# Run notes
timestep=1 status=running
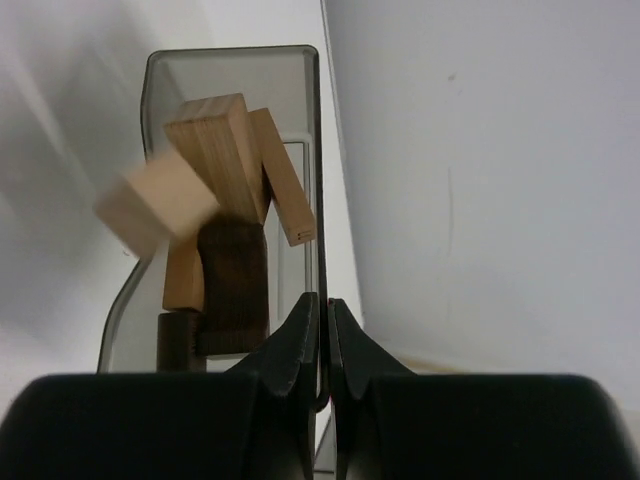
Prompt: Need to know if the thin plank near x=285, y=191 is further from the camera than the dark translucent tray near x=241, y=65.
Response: no

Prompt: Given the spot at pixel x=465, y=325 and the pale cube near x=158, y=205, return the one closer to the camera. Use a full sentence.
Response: Between the spot at pixel x=465, y=325 and the pale cube near x=158, y=205, the one closer to the camera is the pale cube near x=158, y=205.

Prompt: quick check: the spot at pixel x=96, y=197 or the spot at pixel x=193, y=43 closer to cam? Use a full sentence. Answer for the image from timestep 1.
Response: Of the spot at pixel x=96, y=197 and the spot at pixel x=193, y=43, nearest the camera position is the spot at pixel x=96, y=197.

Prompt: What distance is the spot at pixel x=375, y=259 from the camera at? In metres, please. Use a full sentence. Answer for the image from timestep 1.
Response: The spot at pixel x=375, y=259 is at a depth of 0.751 m.

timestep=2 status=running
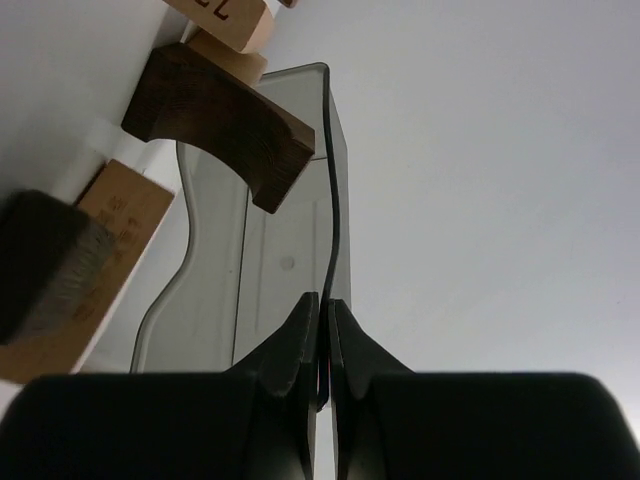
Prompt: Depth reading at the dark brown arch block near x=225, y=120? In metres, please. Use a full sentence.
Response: The estimated depth of the dark brown arch block near x=225, y=120 from the camera is 0.141 m.

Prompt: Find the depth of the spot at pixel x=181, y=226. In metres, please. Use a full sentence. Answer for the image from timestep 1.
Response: Relative to the camera, the spot at pixel x=181, y=226 sits at a depth of 0.122 m.

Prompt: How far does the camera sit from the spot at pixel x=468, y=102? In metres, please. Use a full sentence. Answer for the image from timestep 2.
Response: From the lens, the spot at pixel x=468, y=102 is about 0.599 m away.

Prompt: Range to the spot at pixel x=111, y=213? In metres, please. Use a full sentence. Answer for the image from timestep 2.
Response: Measured from the camera, the spot at pixel x=111, y=213 is 0.127 m away.

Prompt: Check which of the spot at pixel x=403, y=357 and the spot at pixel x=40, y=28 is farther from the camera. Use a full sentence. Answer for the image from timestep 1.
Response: Between the spot at pixel x=403, y=357 and the spot at pixel x=40, y=28, the one lying at greater depth is the spot at pixel x=403, y=357.

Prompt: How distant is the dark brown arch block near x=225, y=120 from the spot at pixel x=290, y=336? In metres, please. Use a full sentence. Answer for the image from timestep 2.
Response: A straight line from the spot at pixel x=290, y=336 to the dark brown arch block near x=225, y=120 would be 0.085 m long.

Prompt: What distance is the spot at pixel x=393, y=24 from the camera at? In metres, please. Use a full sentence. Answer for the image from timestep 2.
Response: The photo places the spot at pixel x=393, y=24 at a depth of 0.541 m.

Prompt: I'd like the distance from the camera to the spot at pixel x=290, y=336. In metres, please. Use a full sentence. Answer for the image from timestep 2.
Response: Along the camera's viewing axis, the spot at pixel x=290, y=336 is 0.097 m out.

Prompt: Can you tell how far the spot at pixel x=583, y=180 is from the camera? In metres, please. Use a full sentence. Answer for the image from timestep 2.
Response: The estimated depth of the spot at pixel x=583, y=180 from the camera is 0.663 m.

